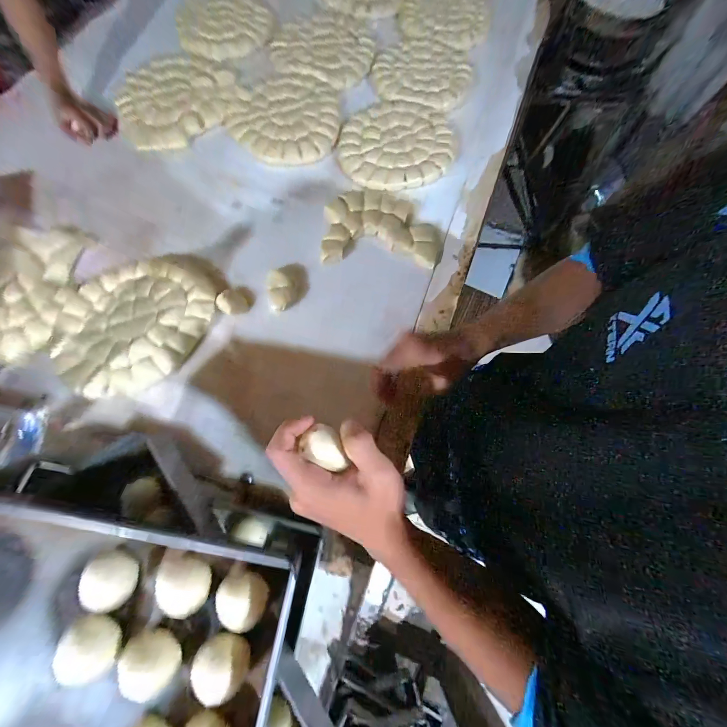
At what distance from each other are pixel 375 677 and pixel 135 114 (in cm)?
179.1

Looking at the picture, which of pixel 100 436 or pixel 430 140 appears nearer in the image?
pixel 100 436

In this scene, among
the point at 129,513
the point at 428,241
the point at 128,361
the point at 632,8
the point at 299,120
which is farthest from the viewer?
the point at 632,8

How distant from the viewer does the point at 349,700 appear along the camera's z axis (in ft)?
3.040

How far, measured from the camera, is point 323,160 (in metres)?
0.705

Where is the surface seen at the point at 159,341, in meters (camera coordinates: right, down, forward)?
(-0.354, -0.038, 0.531)

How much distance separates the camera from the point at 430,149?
0.709m

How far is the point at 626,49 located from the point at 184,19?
1.541m

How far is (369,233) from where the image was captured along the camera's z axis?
0.635 metres

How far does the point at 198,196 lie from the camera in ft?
2.201

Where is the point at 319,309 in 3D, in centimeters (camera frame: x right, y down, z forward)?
(-8.7, -10.7, 60.5)

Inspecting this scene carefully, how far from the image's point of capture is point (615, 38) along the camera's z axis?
3.674 ft

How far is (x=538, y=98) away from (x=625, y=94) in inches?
22.24

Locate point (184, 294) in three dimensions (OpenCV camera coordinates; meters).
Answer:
(-0.332, -0.127, 0.566)

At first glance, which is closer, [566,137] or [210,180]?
[210,180]

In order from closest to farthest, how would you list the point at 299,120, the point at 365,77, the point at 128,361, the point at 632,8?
the point at 128,361 < the point at 299,120 < the point at 365,77 < the point at 632,8

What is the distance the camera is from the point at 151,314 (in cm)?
54.4

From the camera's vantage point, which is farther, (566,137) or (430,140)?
(566,137)

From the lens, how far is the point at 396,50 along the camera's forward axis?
799 mm

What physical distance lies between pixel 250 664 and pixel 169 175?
836 mm

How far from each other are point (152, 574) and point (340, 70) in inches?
43.65

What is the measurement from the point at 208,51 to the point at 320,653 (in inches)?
55.66

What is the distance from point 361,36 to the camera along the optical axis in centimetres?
83.7
